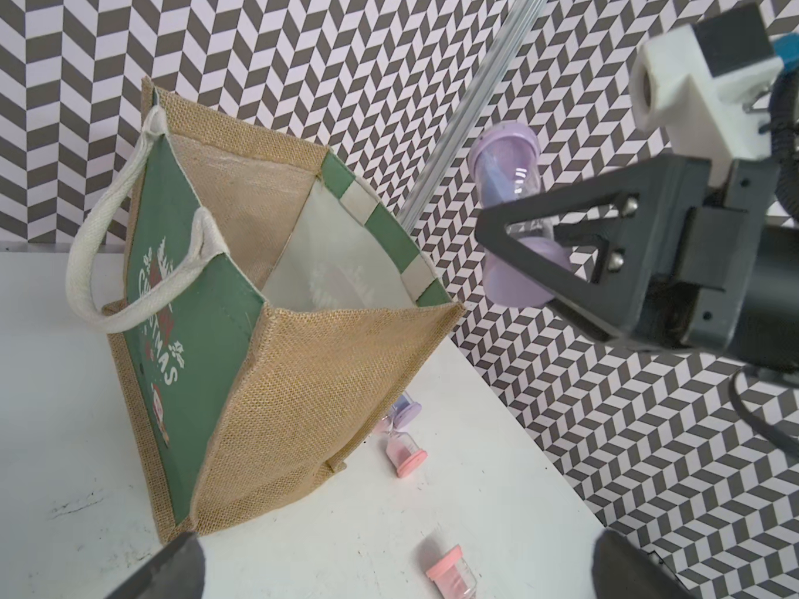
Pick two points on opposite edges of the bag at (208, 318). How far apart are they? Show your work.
Actual size ≈ 30.8 cm
Edges: (130, 419), (335, 156)
Size in the image = √((335 - 130)² + (419 - 156)²) = 333 px
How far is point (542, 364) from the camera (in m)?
0.701
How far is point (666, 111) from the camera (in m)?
0.187
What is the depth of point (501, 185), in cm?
22.8
